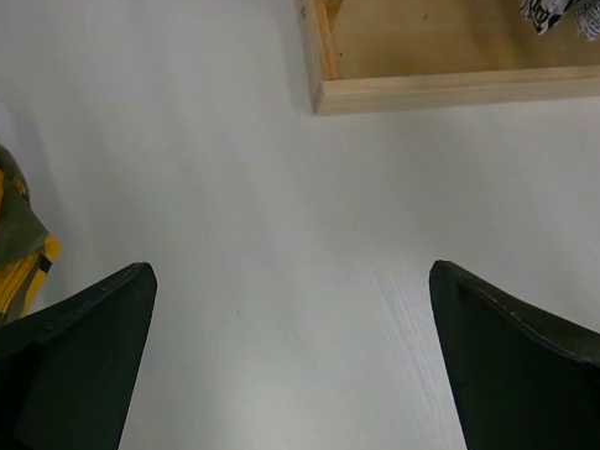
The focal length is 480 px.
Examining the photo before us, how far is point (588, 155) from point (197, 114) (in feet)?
1.464

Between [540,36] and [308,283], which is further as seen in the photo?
[540,36]

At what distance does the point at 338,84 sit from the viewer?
47.0 cm

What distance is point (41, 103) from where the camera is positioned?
471mm

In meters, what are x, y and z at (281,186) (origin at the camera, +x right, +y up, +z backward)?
(-0.019, 0.040, -0.495)

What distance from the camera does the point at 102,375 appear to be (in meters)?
0.110

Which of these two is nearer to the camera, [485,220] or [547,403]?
[547,403]

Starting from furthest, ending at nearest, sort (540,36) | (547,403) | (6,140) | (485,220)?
(540,36)
(485,220)
(6,140)
(547,403)

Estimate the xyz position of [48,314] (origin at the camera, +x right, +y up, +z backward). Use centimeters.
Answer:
(-5.2, -1.9, -9.9)

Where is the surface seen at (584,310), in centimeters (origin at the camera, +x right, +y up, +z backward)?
(30.4, -9.2, -52.3)

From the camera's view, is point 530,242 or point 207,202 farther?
point 530,242

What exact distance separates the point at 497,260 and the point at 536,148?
14.1 centimetres

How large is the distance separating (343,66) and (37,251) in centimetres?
35.9

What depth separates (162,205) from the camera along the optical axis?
47.2cm

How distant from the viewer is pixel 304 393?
1.510 ft

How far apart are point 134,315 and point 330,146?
15.88 inches

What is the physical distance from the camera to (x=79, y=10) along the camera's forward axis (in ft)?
1.626

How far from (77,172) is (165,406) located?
0.779 ft

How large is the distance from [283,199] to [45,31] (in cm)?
30.4

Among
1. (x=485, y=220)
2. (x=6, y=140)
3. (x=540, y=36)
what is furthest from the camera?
(x=540, y=36)

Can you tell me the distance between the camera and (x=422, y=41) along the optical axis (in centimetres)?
54.8

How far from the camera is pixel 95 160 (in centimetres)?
46.9

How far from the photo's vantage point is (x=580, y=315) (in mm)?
521
